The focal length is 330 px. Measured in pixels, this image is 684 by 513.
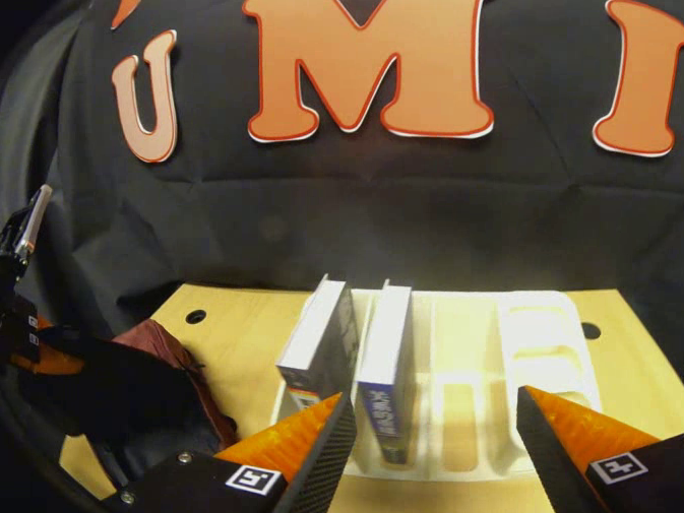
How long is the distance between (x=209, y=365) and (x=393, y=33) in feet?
2.185

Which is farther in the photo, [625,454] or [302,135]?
[302,135]

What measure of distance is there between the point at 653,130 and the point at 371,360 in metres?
0.510

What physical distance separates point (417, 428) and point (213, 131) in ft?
1.929

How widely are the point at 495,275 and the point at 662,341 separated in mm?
596

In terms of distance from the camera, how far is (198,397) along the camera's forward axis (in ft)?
1.402

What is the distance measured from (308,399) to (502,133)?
41.6 cm

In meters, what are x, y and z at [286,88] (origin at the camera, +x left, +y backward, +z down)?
(0.090, -0.390, -0.254)

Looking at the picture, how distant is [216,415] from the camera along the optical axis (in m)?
0.411

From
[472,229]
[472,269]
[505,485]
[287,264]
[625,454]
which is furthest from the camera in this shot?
[287,264]

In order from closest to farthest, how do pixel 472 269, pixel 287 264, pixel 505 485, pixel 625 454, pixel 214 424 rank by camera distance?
pixel 625 454 → pixel 505 485 → pixel 214 424 → pixel 472 269 → pixel 287 264

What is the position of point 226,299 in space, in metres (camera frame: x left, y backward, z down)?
(0.286, -0.755, 0.114)

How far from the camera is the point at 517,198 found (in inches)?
16.58

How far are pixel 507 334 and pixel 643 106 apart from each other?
0.413 m

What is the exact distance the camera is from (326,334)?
11.81 inches

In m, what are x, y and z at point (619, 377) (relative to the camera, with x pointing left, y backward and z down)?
(-0.432, -0.352, 0.233)

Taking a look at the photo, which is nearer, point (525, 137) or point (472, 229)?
point (525, 137)

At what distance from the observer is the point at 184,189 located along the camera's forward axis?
578mm

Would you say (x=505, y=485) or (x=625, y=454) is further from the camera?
(x=505, y=485)

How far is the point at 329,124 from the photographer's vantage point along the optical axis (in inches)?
16.23

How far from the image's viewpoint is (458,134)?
375mm

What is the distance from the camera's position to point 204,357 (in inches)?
22.83

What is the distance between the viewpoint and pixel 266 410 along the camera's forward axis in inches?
18.03
